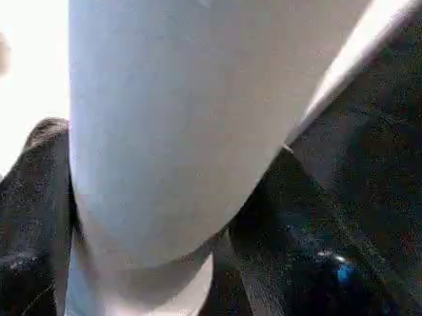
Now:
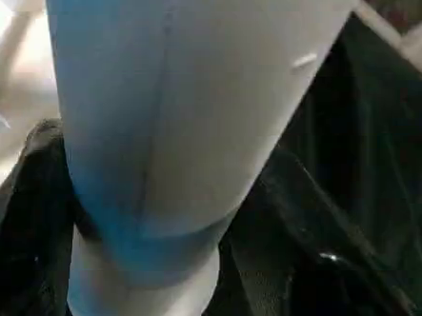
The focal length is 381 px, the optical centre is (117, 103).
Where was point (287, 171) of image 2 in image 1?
on the gripper
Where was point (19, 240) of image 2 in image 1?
on the gripper
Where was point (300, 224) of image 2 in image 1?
on the gripper
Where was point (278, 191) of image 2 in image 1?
on the gripper
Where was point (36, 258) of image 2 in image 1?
on the gripper
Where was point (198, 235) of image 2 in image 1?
on the gripper
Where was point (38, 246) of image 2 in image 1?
on the gripper
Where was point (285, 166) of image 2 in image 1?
on the gripper
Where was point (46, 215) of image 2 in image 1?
on the gripper
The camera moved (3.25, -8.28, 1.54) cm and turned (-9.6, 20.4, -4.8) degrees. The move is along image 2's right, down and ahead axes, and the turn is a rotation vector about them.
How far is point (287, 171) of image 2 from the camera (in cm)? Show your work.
Match in image 1: it moves with the camera, so can't triangulate
Depth by eye ~ 7.7 cm
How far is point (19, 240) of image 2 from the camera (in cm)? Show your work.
Match in image 1: it moves with the camera, so can't triangulate
Depth by eye ~ 6.2 cm
